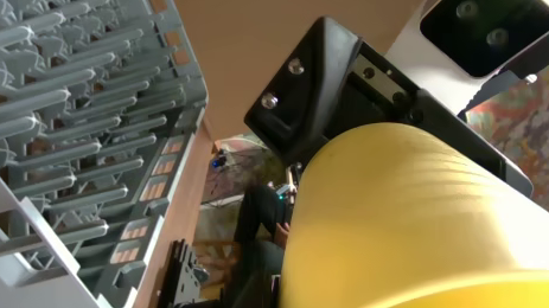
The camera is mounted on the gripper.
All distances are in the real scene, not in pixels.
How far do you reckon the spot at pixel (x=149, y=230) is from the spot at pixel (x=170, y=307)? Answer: Estimated: 209 millimetres.
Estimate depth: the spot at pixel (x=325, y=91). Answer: Estimated at 136 millimetres.
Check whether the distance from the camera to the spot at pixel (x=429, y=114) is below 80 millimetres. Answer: No
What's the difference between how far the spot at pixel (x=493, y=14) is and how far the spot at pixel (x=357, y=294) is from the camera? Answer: Depth difference is 104 millimetres.
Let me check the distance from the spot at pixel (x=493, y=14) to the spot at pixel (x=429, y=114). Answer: Around 51 millimetres.
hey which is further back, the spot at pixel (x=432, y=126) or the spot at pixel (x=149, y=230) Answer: The spot at pixel (x=149, y=230) is further away.
